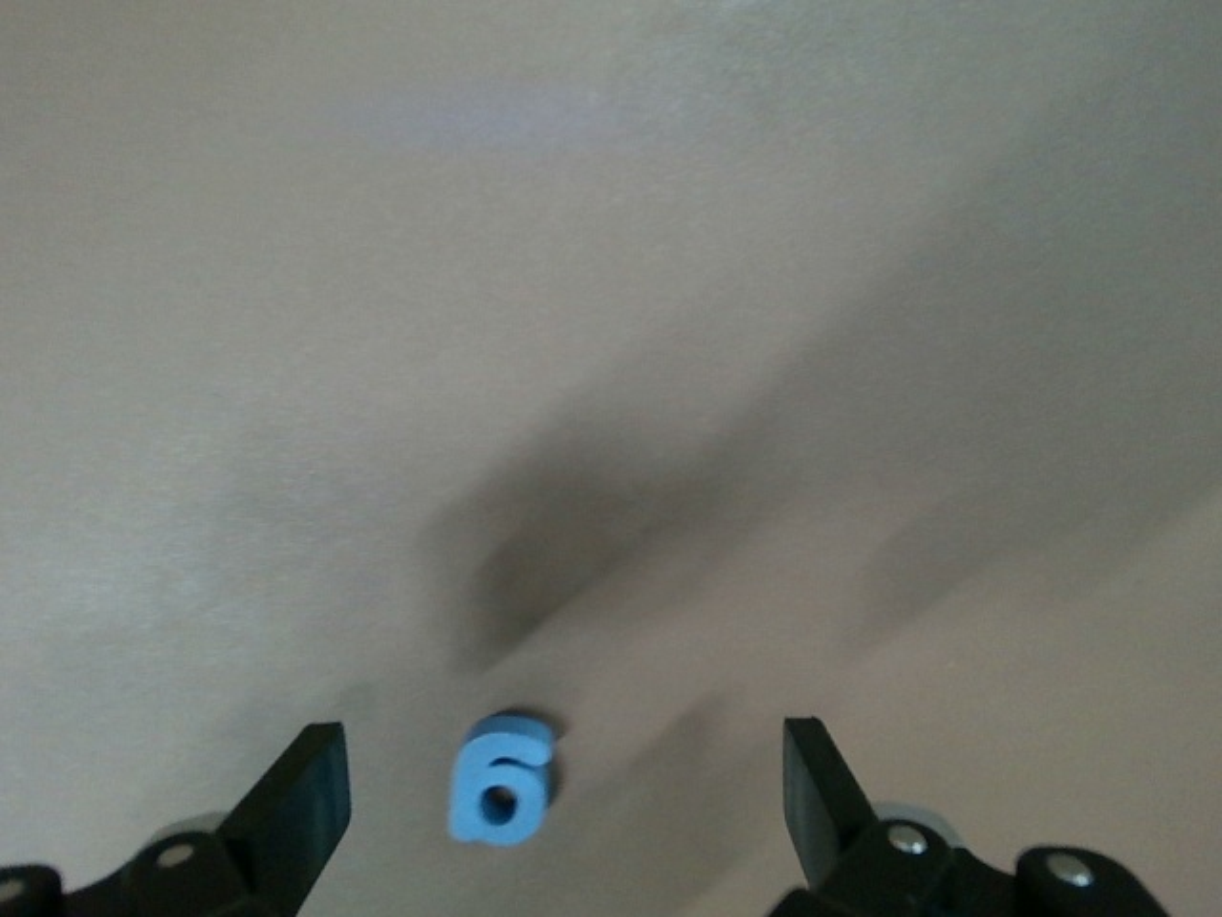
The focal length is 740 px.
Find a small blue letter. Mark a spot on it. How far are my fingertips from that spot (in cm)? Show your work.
Where the fingertips would meet: pixel (566, 730), depth ≈ 16.4 cm
Small blue letter: pixel (503, 780), depth ≈ 18.4 cm
Ahead = object depth − fingertip depth = 18.4 − 16.4 = 2.0 cm
Right of the fingertips ≈ -1.7 cm
Down from the fingertips ≈ 2.0 cm
Straight-line distance = √(ahead² + right² + down²) = √(2.0² + (-1.7)² + 2.0²) = 3.3 cm
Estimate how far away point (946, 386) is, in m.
0.172
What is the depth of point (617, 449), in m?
0.174
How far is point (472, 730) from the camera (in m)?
0.188
